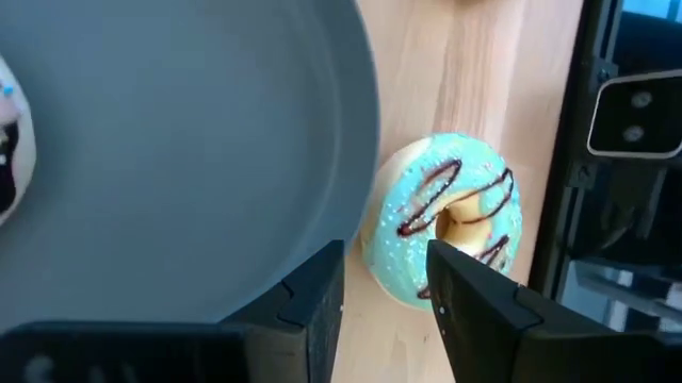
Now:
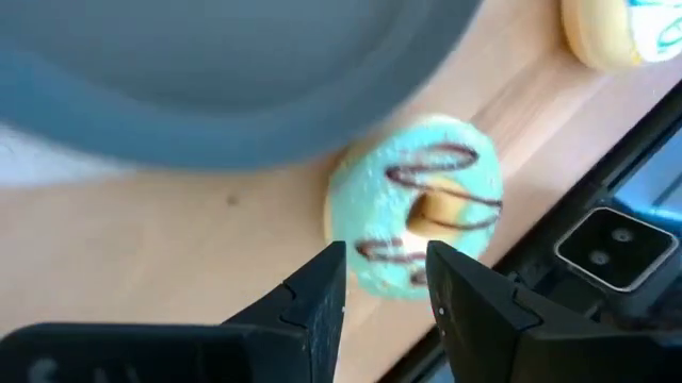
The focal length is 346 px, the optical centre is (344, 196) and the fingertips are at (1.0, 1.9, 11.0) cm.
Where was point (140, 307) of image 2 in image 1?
out of view
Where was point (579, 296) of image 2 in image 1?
[638, 177]
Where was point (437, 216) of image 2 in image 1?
[465, 217]
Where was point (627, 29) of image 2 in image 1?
out of view
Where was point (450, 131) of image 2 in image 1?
[423, 161]
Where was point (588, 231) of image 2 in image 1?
[607, 113]
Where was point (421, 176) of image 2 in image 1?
[426, 213]
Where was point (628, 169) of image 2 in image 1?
[609, 25]
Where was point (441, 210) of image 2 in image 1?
[464, 212]
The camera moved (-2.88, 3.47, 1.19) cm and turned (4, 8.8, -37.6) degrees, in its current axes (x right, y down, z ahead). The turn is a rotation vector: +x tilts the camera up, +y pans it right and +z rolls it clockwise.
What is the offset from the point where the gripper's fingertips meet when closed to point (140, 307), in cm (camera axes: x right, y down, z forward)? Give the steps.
Match in image 1: out of view, so can't triangulate
Depth by eye ~ 12.6 cm
Right of the camera = (x - centre x) * depth / focal length = (140 - 344) * 12.6 / 346 = -7.4 cm
Down from the camera = (y - centre y) * depth / focal length = (307 - 196) * 12.6 / 346 = 4.0 cm
From the fingertips = (right, down, depth) - fingertips = (-7.4, 4.0, 12.6) - (1.0, 1.9, 11.0) = (-8.4, 2.1, 1.6) cm
If I closed now, would that point be between the fingertips? no
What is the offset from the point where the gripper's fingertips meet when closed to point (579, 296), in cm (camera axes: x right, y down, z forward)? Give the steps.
Match in image 1: (638, 177)
Lens distortion: small
Corrected for the turn = (638, 177) rotated by (-4, -8.8, 37.6) degrees = (512, 352)
Parallax in x = 512 - 579 = -67 px
Pixels from centre = 512 - 344 = 168 px
Depth = (focal length * move right - pixels from centre * move ahead) / parallax = (346 * (-2.88) - 168 * 1.19) / (-67) = (-996.48 - 199.92) / (-67) = -1196.4 / (-67) = 17.9 cm
Right of the camera ~ 12.3 cm
Down from the camera ~ 5.3 cm
From the fingertips = (right, down, depth) - fingertips = (12.3, 5.3, 17.9) - (1.0, 1.9, 11.0) = (11.3, 3.4, 6.9) cm
If I closed now, would that point be between the fingertips? no
